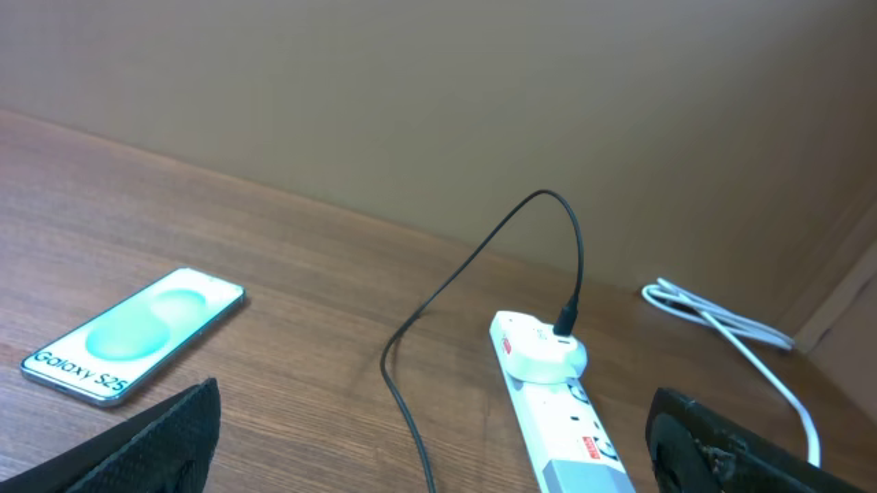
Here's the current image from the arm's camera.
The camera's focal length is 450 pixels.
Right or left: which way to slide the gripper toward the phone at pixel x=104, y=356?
left
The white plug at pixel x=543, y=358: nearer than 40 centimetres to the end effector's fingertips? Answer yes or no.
yes
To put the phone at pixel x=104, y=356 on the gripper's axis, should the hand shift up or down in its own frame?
down
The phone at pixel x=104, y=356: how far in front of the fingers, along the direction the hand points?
164 millimetres
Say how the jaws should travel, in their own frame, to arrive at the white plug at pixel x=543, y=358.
right 87 millimetres / down 162 millimetres / forward 219 millimetres
